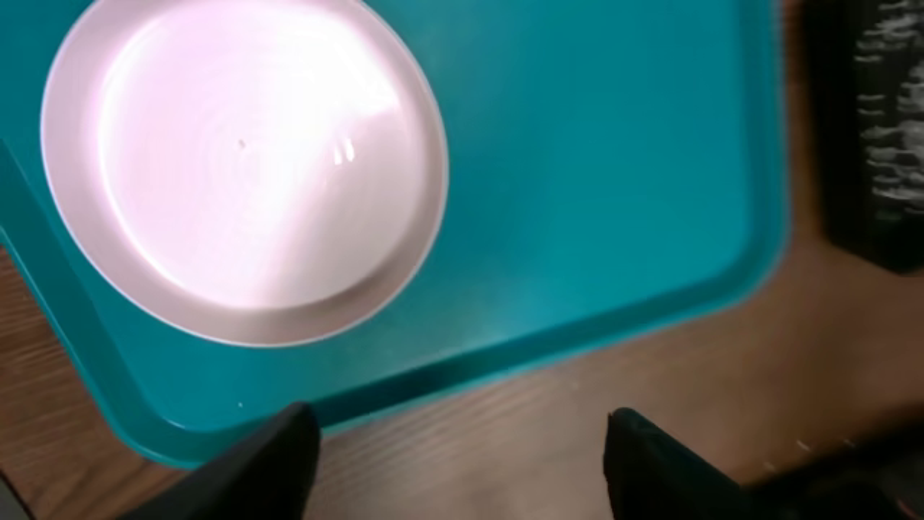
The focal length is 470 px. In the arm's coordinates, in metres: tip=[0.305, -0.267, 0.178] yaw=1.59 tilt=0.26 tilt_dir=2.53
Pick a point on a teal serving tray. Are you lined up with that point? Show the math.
Teal serving tray: at (614, 231)
Spot straight below the gripper: (412, 242)
Offset right in the picture ~ 0.125 m
Offset up in the picture ~ 0.004 m
Picture right, in the arm's axes = (cos(yaw), sin(yaw)) = (cos(1.59), sin(1.59)) = (-0.019, 1.000)
Picture up, in the arm's axes = (-sin(yaw), cos(yaw)) = (-1.000, -0.019)
Move = offset right * picture right + offset up * picture up = 0.125 * (-0.019, 1.000) + 0.004 * (-1.000, -0.019) = (-0.006, 0.125) m
Target = tip + move = (0.305, -0.267) + (-0.006, 0.125) = (0.299, -0.142) m
Distance to move = sqrt((-0.006)**2 + 0.125**2) = 0.125 m
Lined up (within 0.02 m)? 0.125 >= 0.02, so no
